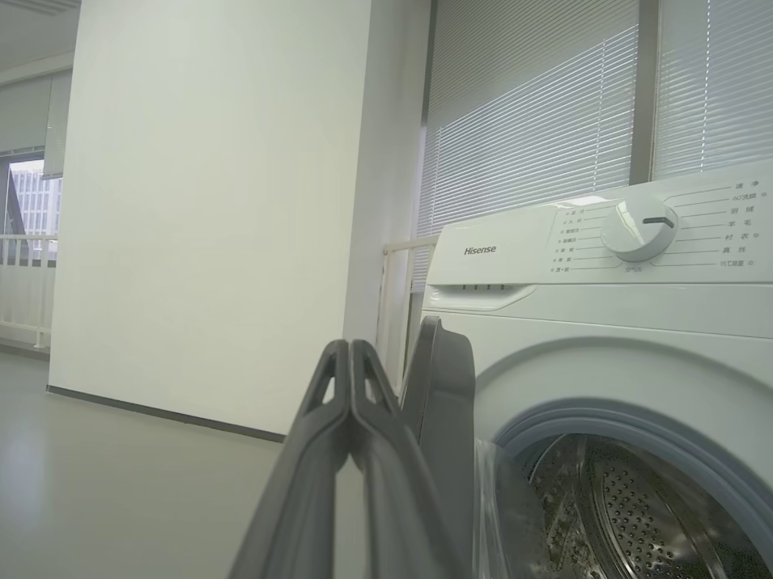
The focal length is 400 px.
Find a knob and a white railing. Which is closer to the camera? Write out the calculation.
Knob: at (639, 230), depth ≈ 37.7 cm
White railing: at (397, 305), depth ≈ 205.7 cm
Depths: 37.7 < 205.7
Answer: knob
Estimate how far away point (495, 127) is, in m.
1.649
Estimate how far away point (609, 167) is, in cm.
128.9
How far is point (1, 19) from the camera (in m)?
3.206
